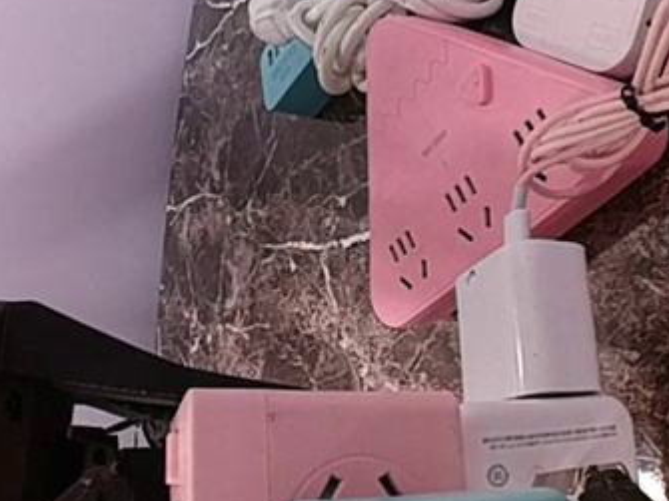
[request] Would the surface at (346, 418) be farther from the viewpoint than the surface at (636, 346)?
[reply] nope
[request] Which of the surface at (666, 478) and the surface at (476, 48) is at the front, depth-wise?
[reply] the surface at (666, 478)
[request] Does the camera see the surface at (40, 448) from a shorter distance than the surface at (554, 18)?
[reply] yep
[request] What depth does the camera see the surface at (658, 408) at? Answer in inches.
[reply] 8.3 inches
